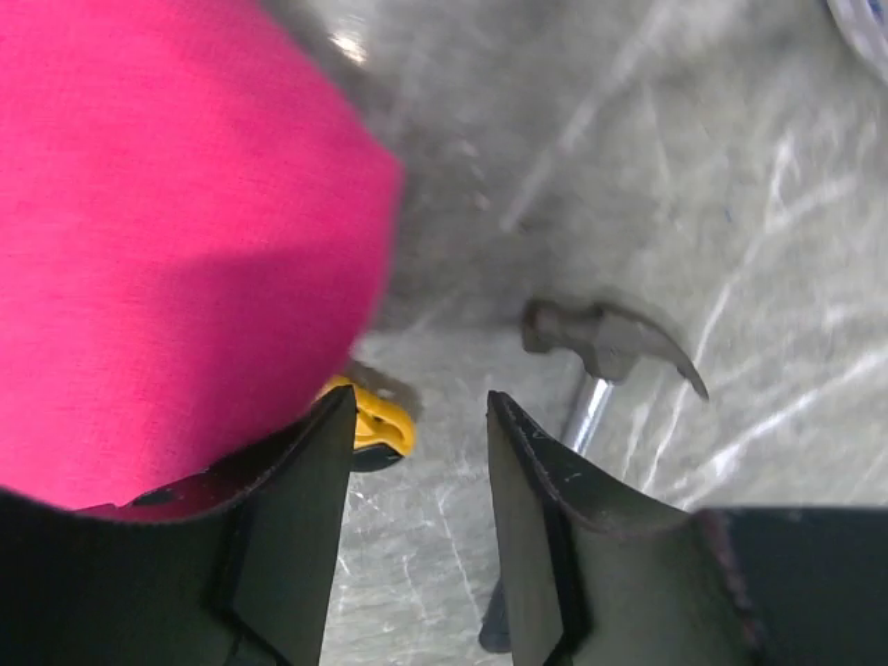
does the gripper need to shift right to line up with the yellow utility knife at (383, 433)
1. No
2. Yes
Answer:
1
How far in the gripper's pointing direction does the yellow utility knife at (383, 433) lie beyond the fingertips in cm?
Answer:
0.9cm.
